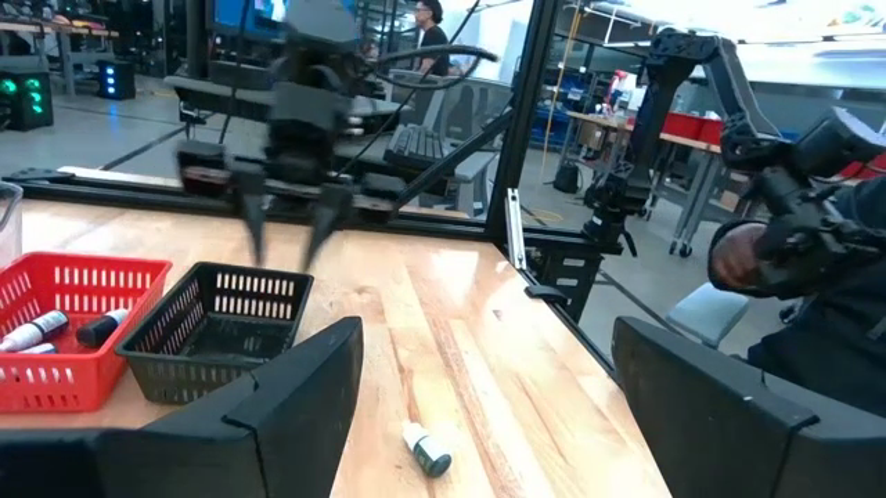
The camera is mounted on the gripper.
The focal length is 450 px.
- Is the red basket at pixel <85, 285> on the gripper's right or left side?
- left
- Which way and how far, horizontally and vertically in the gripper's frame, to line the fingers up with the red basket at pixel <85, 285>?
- 33.9 cm left and 10.9 cm down
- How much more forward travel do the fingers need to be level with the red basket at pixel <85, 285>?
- ~27.0 cm
